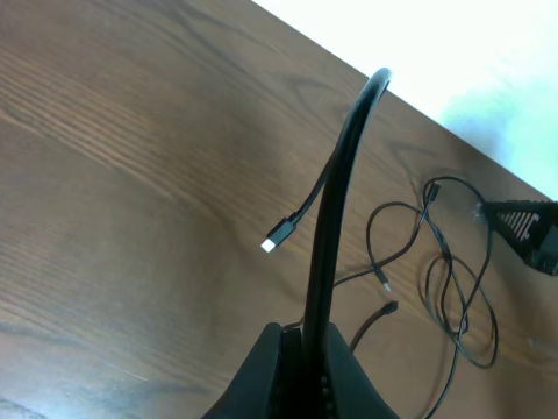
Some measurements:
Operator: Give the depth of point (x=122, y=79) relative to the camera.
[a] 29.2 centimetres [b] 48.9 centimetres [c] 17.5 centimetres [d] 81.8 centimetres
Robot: [b] 48.9 centimetres
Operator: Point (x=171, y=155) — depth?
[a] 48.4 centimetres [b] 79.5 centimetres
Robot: [a] 48.4 centimetres
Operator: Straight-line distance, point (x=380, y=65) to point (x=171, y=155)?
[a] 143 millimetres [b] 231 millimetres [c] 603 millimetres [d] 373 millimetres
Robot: [d] 373 millimetres
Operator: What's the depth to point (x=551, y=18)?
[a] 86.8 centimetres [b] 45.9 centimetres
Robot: [b] 45.9 centimetres
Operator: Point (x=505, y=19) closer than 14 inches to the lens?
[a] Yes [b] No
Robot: [b] No
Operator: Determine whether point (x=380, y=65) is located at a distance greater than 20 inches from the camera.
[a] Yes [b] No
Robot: [a] Yes
